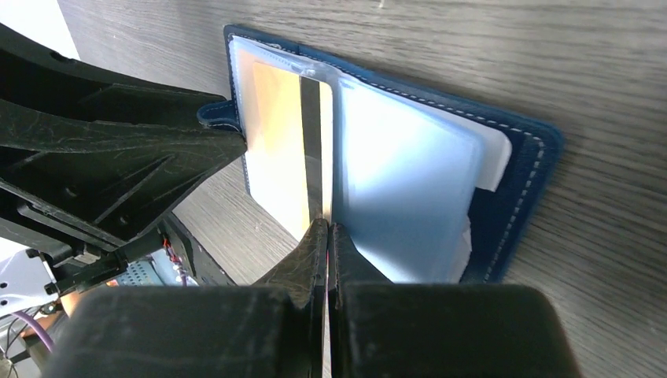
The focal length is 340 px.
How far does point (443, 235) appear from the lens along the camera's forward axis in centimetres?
10.9

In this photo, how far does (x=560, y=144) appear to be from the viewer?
8.1cm

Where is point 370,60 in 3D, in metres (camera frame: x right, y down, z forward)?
(0.012, -0.044, 0.116)

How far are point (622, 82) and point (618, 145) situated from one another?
0.013 meters

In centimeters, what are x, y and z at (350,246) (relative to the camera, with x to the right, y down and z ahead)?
(0.5, 1.8, 11.0)

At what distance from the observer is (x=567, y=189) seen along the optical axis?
85 millimetres

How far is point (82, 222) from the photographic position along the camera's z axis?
0.501ft

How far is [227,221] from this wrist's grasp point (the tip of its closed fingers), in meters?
0.172

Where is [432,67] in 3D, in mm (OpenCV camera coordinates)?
(28, -36, 100)

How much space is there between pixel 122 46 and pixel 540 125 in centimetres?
38.5

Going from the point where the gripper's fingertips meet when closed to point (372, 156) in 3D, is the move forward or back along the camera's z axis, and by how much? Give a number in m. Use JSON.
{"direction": "back", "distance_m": 0.028}

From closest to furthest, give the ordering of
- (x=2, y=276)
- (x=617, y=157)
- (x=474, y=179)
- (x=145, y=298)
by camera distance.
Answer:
(x=145, y=298) < (x=617, y=157) < (x=474, y=179) < (x=2, y=276)

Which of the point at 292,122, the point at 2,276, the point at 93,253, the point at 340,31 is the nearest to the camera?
the point at 340,31

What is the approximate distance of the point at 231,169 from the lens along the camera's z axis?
0.244 meters

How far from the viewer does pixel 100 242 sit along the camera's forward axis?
0.548 feet

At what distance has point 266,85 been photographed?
154 millimetres

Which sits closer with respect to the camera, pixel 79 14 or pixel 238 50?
pixel 238 50

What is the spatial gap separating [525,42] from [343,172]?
0.247 feet

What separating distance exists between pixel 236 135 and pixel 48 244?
0.101m

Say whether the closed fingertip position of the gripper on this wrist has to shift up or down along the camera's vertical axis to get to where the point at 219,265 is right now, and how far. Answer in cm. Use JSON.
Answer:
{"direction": "down", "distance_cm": 6.7}

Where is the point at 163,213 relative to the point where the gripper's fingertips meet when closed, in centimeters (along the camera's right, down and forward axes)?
(-9.0, -0.5, 3.4)

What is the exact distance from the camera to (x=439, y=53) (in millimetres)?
96

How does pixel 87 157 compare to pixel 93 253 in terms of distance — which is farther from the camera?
pixel 93 253

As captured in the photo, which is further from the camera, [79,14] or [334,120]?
[79,14]

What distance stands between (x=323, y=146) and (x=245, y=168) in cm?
8.7

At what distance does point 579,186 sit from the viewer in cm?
8.3

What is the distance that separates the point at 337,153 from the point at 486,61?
6.3 cm
